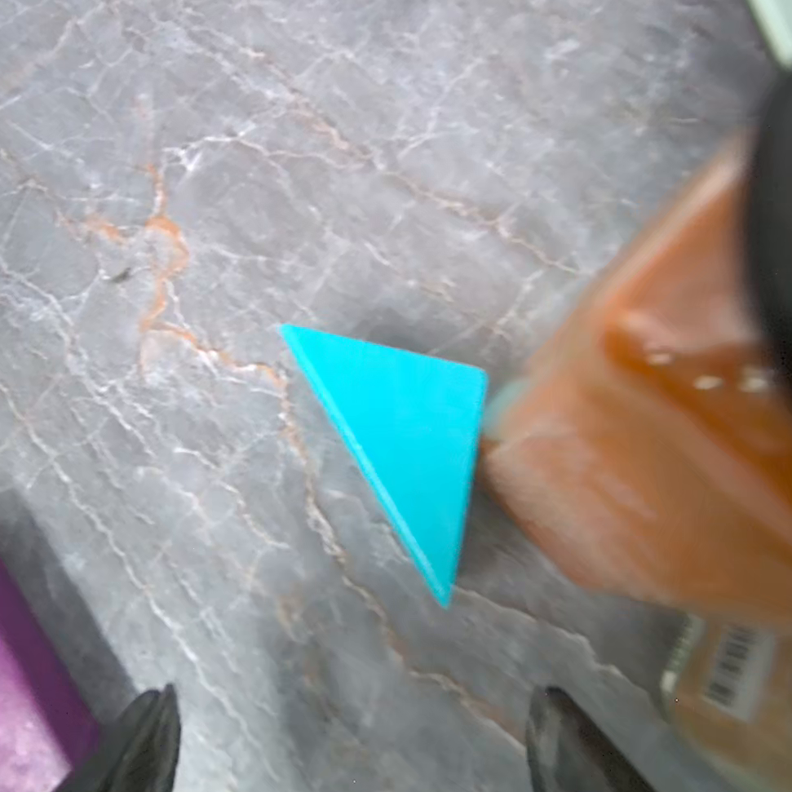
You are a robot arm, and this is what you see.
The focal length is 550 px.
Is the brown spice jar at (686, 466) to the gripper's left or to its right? The answer is right.
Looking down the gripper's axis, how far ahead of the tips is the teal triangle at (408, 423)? That'd be 2.7 cm.
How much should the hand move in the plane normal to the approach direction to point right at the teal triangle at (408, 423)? The gripper should go 1.0 cm to the right and 3.9 cm up.
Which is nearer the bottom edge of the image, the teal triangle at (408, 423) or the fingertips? The fingertips are closer to the bottom edge than the teal triangle at (408, 423).
